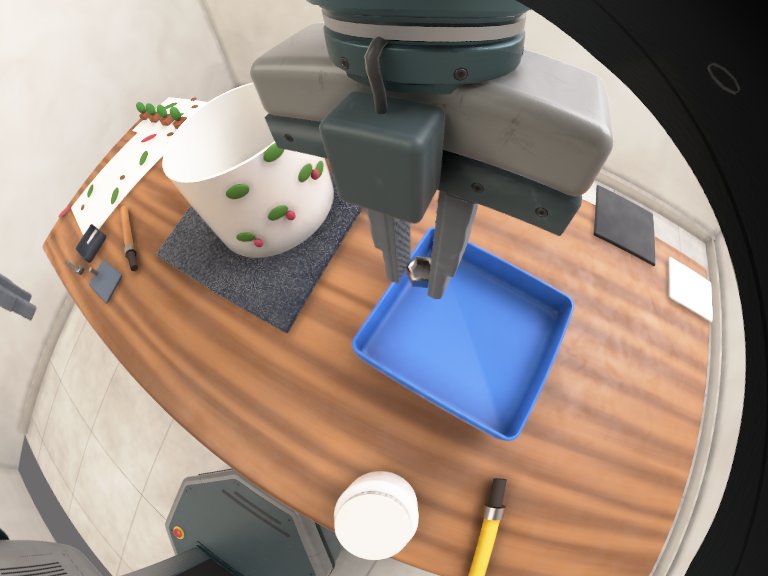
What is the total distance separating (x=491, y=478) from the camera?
0.320 m

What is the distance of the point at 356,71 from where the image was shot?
0.236ft

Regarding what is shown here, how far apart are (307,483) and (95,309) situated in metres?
0.562

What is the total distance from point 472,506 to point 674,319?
44.3 centimetres

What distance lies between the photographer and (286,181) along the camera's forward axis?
361 mm

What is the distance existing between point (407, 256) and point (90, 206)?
95.9 centimetres

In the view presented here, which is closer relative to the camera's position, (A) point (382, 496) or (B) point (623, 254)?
(A) point (382, 496)

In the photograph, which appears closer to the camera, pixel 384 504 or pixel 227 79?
pixel 384 504

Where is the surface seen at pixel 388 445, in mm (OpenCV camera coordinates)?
(5, 191, 349)

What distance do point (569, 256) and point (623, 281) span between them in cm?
10.8

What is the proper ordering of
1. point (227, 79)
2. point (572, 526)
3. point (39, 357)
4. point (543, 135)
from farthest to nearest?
point (227, 79) → point (39, 357) → point (572, 526) → point (543, 135)

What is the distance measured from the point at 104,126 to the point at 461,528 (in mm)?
2365

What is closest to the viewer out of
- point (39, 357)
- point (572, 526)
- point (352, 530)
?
point (352, 530)

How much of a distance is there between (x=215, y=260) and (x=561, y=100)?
0.519 m

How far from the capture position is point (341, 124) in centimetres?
7.7

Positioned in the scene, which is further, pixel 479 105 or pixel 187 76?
pixel 187 76

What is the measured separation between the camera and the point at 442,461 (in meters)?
0.336

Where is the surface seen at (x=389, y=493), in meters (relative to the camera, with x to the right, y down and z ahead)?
(0.005, 0.199, 0.260)

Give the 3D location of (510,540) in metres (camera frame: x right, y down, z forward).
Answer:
(0.157, 0.314, 0.281)

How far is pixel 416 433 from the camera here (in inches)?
13.88

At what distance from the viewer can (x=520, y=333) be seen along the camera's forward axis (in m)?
0.353

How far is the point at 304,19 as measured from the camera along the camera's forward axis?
4.308ft

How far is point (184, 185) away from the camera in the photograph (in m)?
0.309
